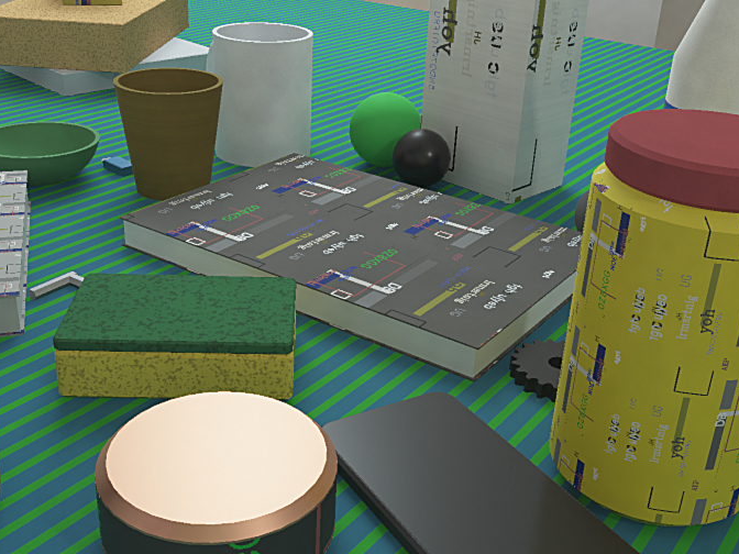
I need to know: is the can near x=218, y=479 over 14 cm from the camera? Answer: yes
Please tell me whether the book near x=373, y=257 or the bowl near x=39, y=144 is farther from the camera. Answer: bowl
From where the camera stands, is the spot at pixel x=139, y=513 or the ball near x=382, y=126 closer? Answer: spot at pixel x=139, y=513
